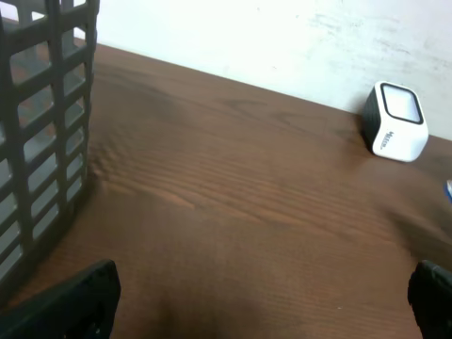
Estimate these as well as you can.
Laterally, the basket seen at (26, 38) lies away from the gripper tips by 0.097 meters to the left.
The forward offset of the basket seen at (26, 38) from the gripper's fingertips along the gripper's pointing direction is 0.066 meters.
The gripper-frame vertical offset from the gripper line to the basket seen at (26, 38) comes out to 0.066 meters up.
